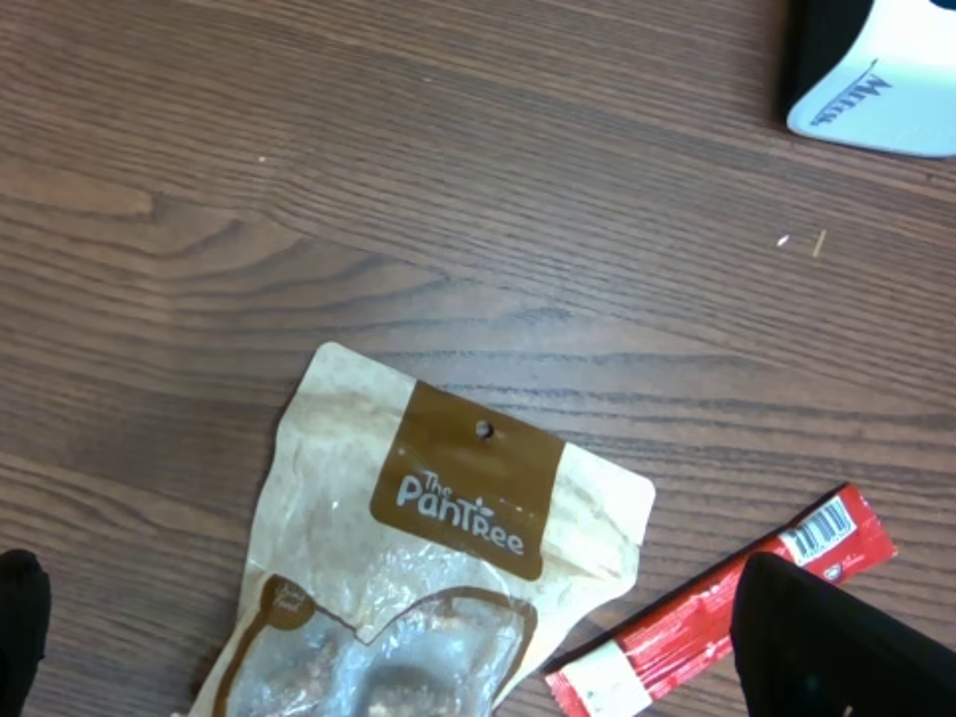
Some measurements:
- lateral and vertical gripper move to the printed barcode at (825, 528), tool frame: right by 19 cm; down by 11 cm
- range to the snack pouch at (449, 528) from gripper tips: 15 cm
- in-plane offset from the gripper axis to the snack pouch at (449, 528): right by 3 cm; down by 9 cm
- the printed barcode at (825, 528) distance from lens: 27 cm
